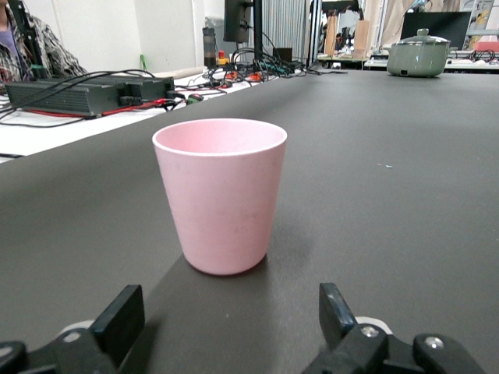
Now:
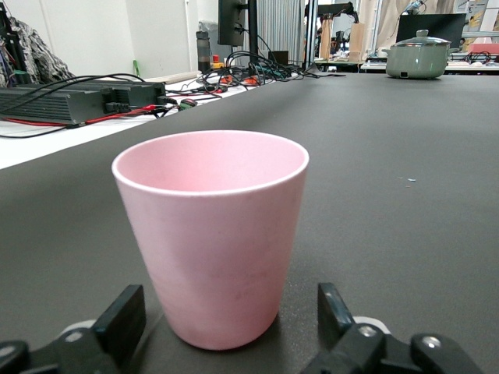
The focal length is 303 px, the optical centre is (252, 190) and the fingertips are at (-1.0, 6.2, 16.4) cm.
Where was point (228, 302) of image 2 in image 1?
[228, 235]
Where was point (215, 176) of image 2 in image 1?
[221, 147]
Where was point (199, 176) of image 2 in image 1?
[210, 147]
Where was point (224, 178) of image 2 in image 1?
[227, 148]
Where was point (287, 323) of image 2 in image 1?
[273, 261]
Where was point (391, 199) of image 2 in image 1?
[368, 181]
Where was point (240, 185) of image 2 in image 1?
[238, 151]
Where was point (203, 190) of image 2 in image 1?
[213, 152]
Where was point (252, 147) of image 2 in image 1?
[250, 132]
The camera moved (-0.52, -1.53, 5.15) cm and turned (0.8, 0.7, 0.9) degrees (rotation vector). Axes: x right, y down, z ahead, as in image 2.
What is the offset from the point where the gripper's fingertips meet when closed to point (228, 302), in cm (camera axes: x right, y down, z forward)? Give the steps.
In image 1: (228, 235)
Lens distortion: small
With the camera's turn undone = (228, 235) rotated by (-0.8, -0.7, -0.9) degrees = (225, 240)
Parallax in y = 240 - 302 = -62 px
Pixels from centre = 240 - 190 = 50 px
Depth = (focal length * move down - pixels from centre * move ahead) / parallax = (303 * (-1.53) - 50 * 5.15) / (-62) = (-463.59 - 257.5) / (-62) = -721.09 / (-62) = 11.6 cm
Right of the camera = (x - centre x) * depth / focal length = (228 - 252) * 11.6 / 303 = -0.9 cm
Down from the camera = (y - centre y) * depth / focal length = (302 - 190) * 11.6 / 303 = 4.3 cm
Offset = (right, down, depth) - fingertips = (-0.9, 4.3, 11.6) - (-1.0, 6.2, 16.4) = (0.1, -1.9, -4.8) cm
If I closed now, would that point be between the fingertips? no
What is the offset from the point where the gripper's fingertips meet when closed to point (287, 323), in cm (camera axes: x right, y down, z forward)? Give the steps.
In image 1: (273, 261)
Lens distortion: small
With the camera's turn undone = (273, 261) rotated by (-0.8, -0.7, -0.9) degrees = (270, 265)
Parallax in y = 265 - 323 = -58 px
Pixels from centre = 265 - 190 = 75 px
Depth = (focal length * move down - pixels from centre * move ahead) / parallax = (303 * (-1.53) - 75 * 5.15) / (-58) = (-463.59 - 386.25) / (-58) = -849.84 / (-58) = 14.7 cm
Right of the camera = (x - centre x) * depth / focal length = (287 - 252) * 14.7 / 303 = 1.7 cm
Down from the camera = (y - centre y) * depth / focal length = (323 - 190) * 14.7 / 303 = 6.5 cm
Offset = (right, down, depth) - fingertips = (1.7, 6.5, 14.7) - (-1.0, 6.2, 16.4) = (2.7, 0.3, -1.7) cm
If I closed now, would that point be between the fingertips? maybe
